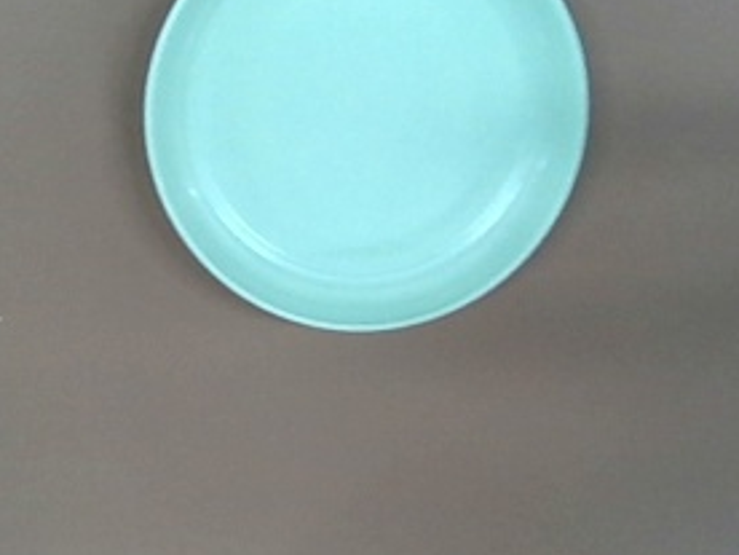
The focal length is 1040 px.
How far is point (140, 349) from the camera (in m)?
0.53
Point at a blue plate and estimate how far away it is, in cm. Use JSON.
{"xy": [368, 76], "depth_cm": 47.7}
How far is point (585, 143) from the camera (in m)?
0.49
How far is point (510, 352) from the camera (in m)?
0.53
